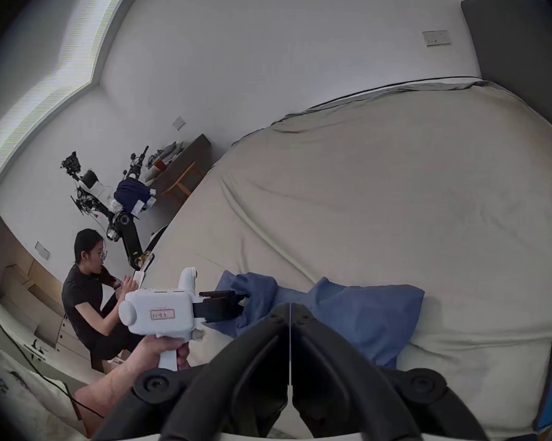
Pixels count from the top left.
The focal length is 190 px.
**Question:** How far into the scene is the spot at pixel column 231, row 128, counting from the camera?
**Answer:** 151.9 centimeters

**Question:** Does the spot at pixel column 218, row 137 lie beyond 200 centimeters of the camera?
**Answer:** no

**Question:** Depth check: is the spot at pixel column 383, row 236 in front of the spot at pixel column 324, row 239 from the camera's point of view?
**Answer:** yes

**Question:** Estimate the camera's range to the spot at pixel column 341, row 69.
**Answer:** 87.7 centimeters

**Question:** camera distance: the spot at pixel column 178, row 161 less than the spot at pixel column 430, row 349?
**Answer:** no

